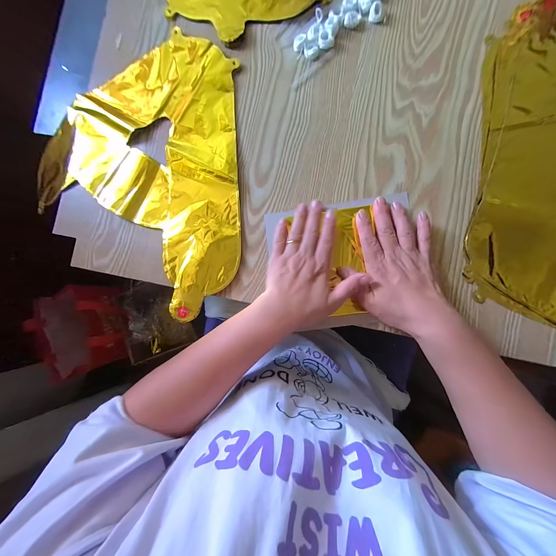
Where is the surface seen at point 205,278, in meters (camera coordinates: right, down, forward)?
(-0.100, 0.000, 0.323)

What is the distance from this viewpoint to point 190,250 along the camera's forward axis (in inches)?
12.86

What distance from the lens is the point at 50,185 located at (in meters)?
0.388

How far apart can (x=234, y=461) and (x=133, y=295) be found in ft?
2.266

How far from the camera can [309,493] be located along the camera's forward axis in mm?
164

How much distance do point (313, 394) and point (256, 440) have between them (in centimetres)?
11.7

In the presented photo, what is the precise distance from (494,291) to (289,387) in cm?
28.1

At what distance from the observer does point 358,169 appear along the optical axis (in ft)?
1.054

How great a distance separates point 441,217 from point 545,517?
297 mm

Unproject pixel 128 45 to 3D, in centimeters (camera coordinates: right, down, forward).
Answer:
(-23.9, -37.2, 37.4)

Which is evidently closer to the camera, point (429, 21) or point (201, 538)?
point (201, 538)

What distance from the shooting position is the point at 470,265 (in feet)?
0.977

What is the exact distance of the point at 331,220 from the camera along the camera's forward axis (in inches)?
12.06

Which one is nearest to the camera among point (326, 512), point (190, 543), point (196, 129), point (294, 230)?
point (190, 543)

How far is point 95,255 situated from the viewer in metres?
0.345

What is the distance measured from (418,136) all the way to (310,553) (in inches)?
17.08

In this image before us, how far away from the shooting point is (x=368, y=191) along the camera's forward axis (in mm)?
317

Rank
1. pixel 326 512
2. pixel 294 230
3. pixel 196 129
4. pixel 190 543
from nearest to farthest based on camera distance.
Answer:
pixel 190 543 < pixel 326 512 < pixel 294 230 < pixel 196 129

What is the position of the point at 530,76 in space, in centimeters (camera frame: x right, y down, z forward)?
(33.4, -26.6, 31.0)

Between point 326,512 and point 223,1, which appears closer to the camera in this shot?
point 326,512

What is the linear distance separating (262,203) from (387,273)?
188 mm

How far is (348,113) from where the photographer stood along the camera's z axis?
33.0 centimetres

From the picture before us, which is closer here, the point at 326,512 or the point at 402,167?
the point at 326,512
